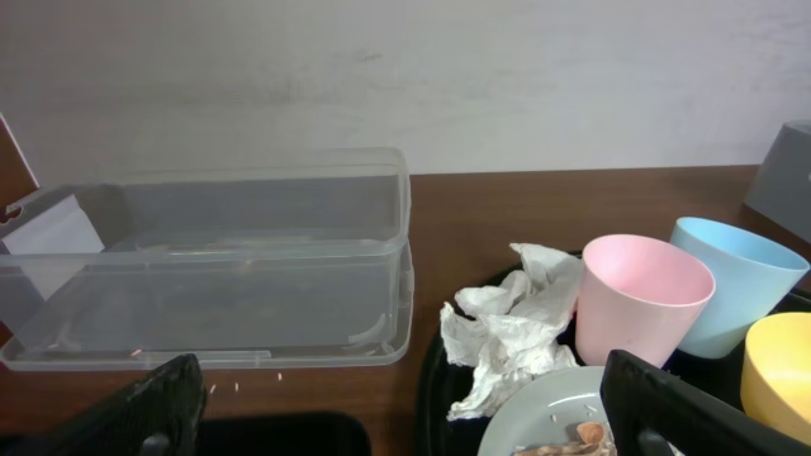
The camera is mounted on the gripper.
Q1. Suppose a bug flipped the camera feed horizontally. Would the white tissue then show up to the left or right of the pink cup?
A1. right

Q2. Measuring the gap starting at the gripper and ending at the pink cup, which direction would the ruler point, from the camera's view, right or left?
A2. right

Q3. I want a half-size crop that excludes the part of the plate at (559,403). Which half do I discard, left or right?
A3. right

